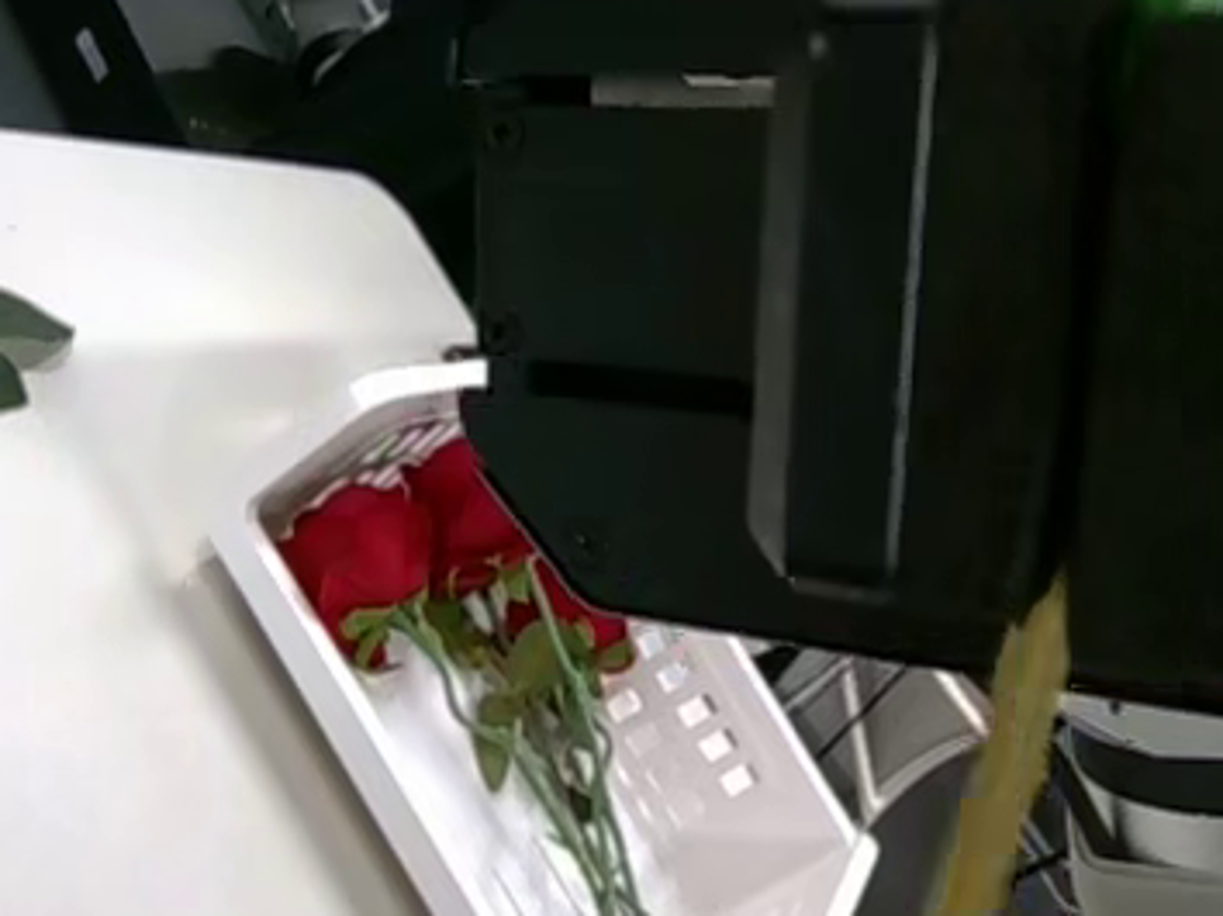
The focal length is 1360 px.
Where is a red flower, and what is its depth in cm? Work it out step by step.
Pixel: (357, 547)
Opposite edges: (309, 597), (417, 506)
Apparent span = sqrt((417 - 309)^2 + (597 - 506)^2) = 141 px
Physical span ≈ 6.9 cm
Depth = focal length * physical span / apparent span = 1360 * 6.9 / 141 = 66.6 cm
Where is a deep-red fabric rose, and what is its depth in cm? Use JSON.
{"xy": [475, 530], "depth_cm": 69.0}
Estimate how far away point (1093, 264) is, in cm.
7.1
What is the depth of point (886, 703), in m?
1.911
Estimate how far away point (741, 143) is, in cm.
10.7
